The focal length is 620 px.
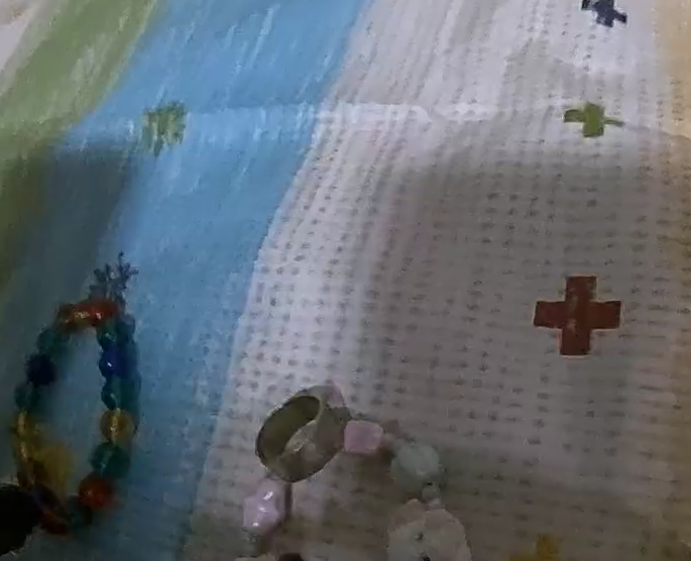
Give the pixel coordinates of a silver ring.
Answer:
(302, 433)

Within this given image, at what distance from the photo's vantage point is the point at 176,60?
233 millimetres

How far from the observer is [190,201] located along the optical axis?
7.45 inches

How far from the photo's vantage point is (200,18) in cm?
24.7

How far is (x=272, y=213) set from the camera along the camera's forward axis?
0.576 ft

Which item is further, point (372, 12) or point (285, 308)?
point (372, 12)

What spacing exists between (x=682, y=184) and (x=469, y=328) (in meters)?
0.069

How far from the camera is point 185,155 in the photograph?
7.90 inches

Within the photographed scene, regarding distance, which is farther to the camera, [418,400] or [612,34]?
[612,34]

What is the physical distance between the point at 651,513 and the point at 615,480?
0.010 m

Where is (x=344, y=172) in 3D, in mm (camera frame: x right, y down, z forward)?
(-1, -31, 175)

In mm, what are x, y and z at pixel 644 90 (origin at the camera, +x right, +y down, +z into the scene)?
(83, -60, 163)

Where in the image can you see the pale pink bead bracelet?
(382,560)

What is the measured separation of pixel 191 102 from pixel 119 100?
4.1 centimetres

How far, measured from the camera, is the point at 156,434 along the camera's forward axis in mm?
154

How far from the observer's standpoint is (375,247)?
0.159m

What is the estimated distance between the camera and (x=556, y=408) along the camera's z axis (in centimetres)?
12.5

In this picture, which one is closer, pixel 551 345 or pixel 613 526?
pixel 613 526
